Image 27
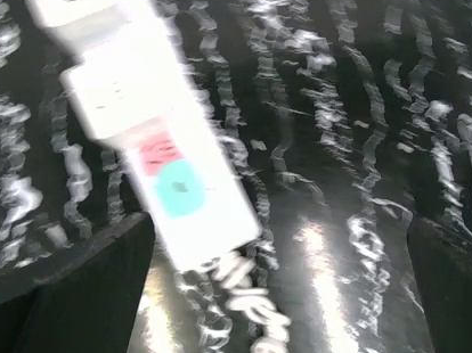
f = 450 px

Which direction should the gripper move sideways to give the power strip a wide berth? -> right
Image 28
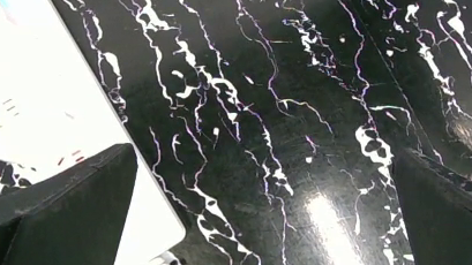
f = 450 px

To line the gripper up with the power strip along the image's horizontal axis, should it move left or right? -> left
